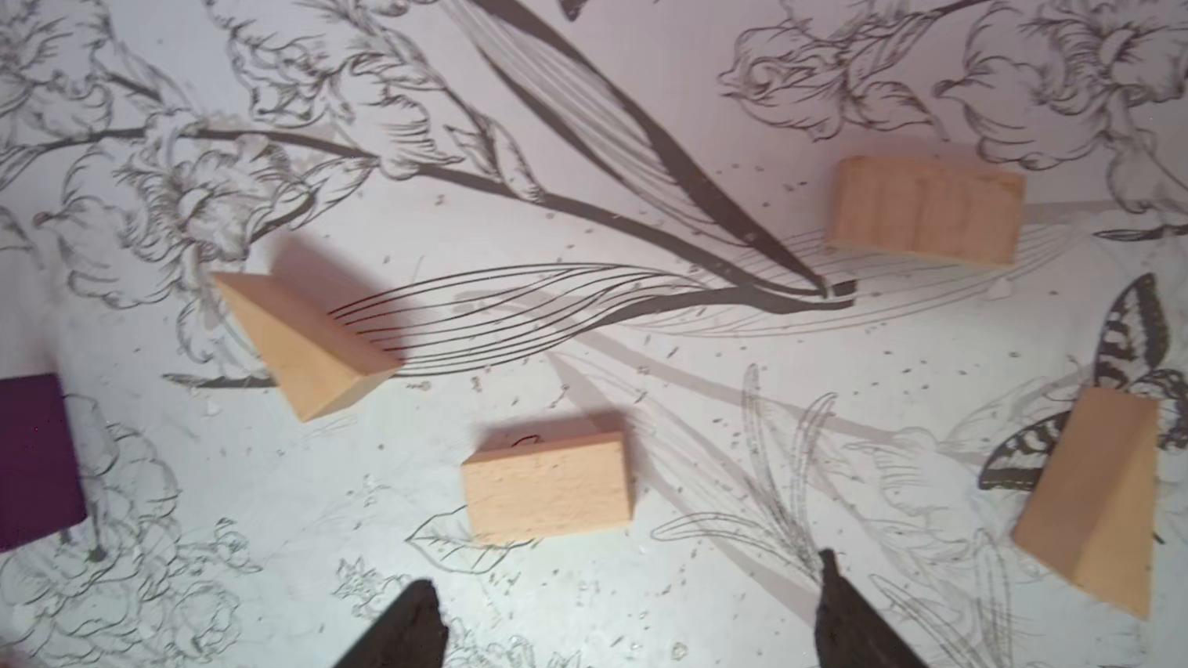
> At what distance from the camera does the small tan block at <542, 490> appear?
That's 0.190 meters.
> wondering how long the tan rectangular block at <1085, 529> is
Probably 0.063 meters.
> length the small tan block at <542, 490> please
I'd say 0.059 meters.
